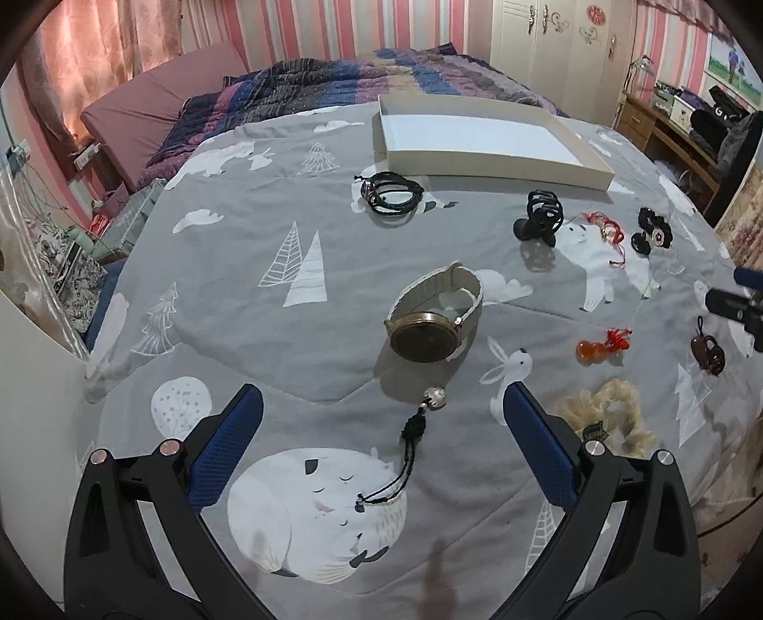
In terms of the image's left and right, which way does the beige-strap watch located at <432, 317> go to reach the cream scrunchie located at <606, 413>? Right.
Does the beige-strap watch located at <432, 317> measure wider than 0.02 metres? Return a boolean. True
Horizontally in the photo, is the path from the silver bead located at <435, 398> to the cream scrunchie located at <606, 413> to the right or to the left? Right.
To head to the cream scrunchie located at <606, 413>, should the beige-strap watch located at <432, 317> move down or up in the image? Down.
